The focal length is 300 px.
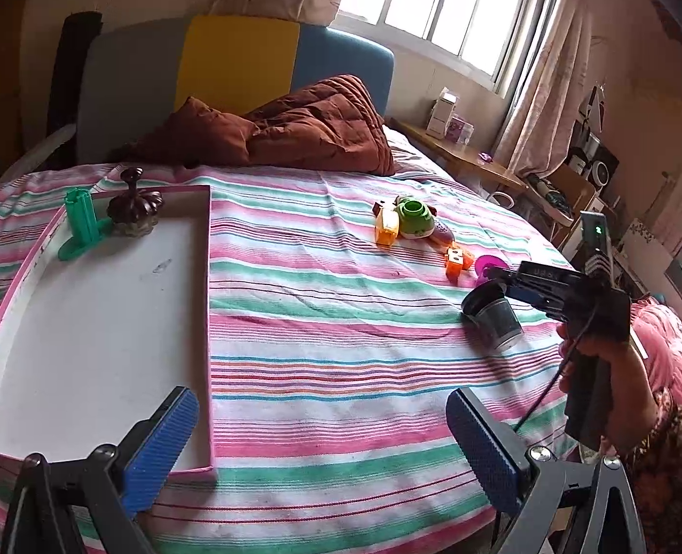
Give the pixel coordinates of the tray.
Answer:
[81, 321]

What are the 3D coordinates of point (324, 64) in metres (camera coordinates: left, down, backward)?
(0.040, -0.735, -0.838)

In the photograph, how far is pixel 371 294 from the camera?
0.294 metres

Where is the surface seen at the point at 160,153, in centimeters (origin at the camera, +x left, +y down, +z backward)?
(28.2, -20.5, -38.5)

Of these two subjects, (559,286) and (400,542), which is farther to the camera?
(559,286)

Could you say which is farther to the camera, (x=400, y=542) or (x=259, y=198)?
(x=259, y=198)

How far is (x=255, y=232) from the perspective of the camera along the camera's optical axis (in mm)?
317

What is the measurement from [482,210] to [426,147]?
23.38 inches

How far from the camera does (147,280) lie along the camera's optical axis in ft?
0.717

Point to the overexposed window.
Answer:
(445, 15)

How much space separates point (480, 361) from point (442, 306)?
7.5cm

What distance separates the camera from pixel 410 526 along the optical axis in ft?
0.436

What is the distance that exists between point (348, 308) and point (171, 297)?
6.11 inches

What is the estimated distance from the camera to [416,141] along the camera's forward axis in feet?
3.794

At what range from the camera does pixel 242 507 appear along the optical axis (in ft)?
0.393

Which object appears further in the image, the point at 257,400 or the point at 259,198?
the point at 259,198

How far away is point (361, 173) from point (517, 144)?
140.5cm

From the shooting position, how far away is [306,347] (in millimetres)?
219

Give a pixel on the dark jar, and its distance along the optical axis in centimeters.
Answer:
(494, 319), 27.4 centimeters

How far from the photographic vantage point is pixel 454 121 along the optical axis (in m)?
1.228

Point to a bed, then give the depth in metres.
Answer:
(324,331), 0.238 metres
